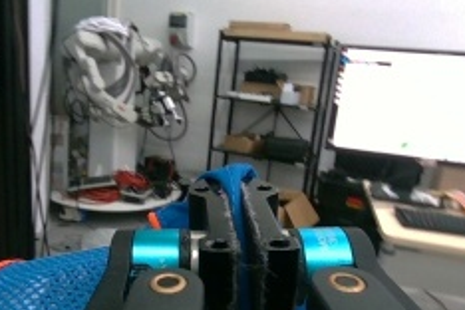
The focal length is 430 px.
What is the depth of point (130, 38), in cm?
286.3
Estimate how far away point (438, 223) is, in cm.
127.5
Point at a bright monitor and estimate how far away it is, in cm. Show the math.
Pixel: (428, 106)
Endpoints: (433, 159), (445, 52)
Size in the image = √((445 - 433)² + (159 - 52)²) = 108 px
Actual size ≈ 34.7 cm
Depth = focal length × actual size / size in the image = 430 × 34.7 / 108 = 138.2 cm
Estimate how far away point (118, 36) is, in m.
2.760
